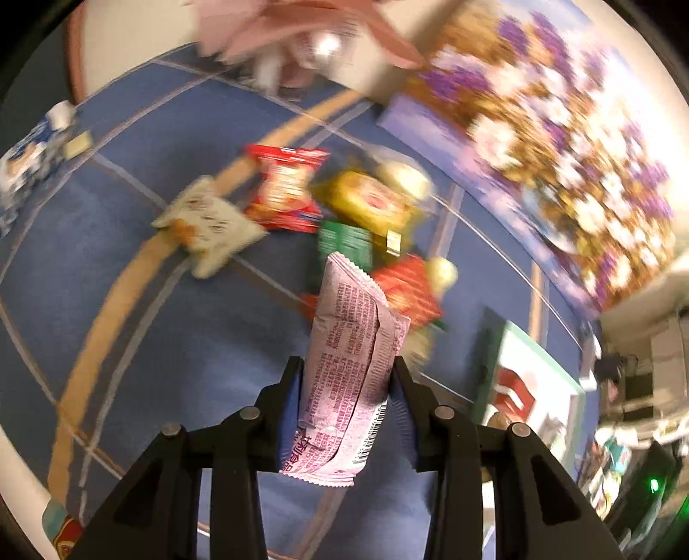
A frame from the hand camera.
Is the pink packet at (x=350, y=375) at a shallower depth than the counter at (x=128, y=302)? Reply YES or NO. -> YES.
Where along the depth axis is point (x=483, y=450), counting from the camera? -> Point (x=483, y=450) sits about 6.2cm away.
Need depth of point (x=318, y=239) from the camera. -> About 23.6cm from the camera.
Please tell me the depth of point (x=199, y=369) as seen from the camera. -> The depth is 16.6cm.
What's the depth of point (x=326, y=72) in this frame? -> Around 34.4cm.
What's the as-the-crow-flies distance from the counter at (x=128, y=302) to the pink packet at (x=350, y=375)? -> Around 18.3cm.
